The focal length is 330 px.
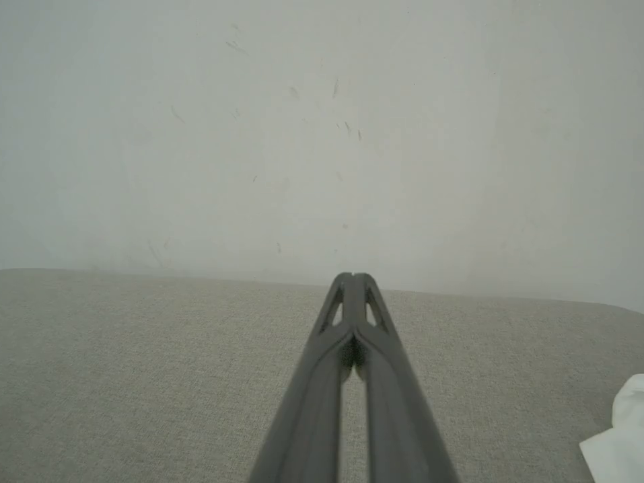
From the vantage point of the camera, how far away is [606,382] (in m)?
0.258

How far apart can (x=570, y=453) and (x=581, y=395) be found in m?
0.068

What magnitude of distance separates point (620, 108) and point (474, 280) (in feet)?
1.080

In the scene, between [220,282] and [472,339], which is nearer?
[472,339]

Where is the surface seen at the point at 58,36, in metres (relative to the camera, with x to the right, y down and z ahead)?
(-0.429, -0.334, 0.590)

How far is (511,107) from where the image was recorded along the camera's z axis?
46.9 cm

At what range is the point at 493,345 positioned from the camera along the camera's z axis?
315 mm

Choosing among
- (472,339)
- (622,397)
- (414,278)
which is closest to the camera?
(622,397)

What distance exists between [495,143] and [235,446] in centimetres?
50.9

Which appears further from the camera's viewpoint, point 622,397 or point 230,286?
point 230,286

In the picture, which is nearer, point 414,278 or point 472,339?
point 472,339

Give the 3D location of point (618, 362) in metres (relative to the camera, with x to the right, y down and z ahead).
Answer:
(0.289, 0.117, 0.282)

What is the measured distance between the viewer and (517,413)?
235 millimetres

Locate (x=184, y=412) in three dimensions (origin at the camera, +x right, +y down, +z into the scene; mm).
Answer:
(-107, 133, 259)

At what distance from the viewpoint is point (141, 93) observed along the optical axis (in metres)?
0.592

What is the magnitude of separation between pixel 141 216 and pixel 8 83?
0.315m

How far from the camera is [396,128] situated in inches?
20.40

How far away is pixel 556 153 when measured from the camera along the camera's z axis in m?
0.472

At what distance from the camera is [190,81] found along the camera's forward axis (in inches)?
22.30

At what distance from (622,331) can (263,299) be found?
0.430m

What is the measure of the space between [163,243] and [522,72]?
0.686m

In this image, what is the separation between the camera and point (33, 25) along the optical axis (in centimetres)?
59.3

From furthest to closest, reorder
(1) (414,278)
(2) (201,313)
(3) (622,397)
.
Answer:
(1) (414,278) → (2) (201,313) → (3) (622,397)
